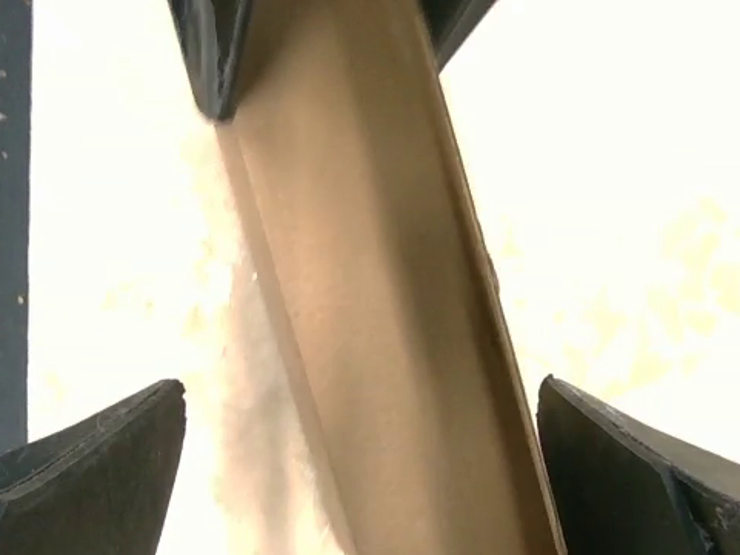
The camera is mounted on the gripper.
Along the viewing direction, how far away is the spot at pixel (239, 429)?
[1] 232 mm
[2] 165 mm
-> 1
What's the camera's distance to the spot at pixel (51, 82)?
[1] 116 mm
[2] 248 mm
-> 2
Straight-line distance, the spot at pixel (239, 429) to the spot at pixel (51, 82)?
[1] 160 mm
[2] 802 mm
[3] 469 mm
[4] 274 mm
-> 1
